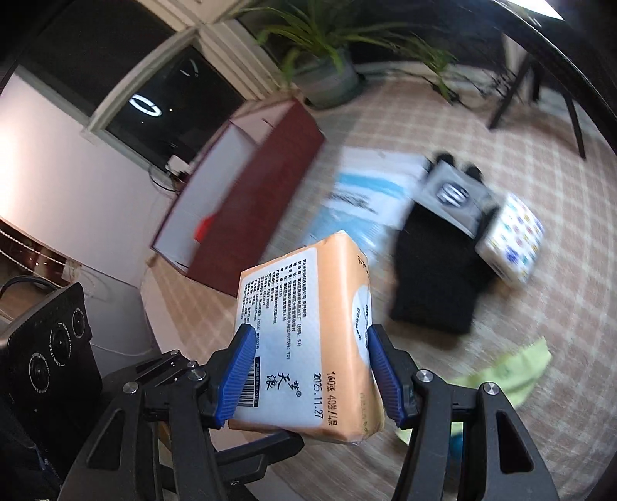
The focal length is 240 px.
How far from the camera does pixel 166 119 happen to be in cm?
48.7

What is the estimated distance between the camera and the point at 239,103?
0.628 meters

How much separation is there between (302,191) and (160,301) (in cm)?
39.6

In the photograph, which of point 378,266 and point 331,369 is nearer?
point 331,369

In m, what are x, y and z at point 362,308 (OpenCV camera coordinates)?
(0.025, 0.020, 0.113)

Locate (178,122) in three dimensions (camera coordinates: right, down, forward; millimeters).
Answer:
(-383, -425, 521)

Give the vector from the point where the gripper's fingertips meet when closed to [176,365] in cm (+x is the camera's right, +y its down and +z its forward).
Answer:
(-9.3, 3.1, 0.6)

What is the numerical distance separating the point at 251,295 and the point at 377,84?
0.516 metres

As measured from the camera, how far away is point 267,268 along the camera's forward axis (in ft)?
0.456

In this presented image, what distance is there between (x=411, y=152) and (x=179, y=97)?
64.8cm

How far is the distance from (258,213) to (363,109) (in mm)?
290

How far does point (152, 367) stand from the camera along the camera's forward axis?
0.131m

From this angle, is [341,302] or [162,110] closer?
[341,302]

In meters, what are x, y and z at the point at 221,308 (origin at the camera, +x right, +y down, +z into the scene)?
(-0.138, 0.063, 0.350)

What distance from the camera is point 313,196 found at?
342mm

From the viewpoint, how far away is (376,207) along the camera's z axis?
258 millimetres

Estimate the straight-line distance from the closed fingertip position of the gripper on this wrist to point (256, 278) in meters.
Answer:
0.046

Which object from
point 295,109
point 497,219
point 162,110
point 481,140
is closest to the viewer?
point 497,219

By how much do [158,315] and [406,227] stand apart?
511 mm

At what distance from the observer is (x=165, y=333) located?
41.0 centimetres

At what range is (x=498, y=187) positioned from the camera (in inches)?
8.11

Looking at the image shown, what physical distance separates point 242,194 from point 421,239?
0.706ft

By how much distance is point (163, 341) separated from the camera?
407 millimetres

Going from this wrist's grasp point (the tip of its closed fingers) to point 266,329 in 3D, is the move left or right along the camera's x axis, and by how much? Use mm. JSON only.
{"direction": "left", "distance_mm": 23}

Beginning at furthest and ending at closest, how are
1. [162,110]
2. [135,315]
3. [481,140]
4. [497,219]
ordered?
[135,315] → [162,110] → [481,140] → [497,219]

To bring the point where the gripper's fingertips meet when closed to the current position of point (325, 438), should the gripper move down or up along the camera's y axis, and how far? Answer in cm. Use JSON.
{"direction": "down", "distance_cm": 3.7}

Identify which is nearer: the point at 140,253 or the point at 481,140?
the point at 481,140
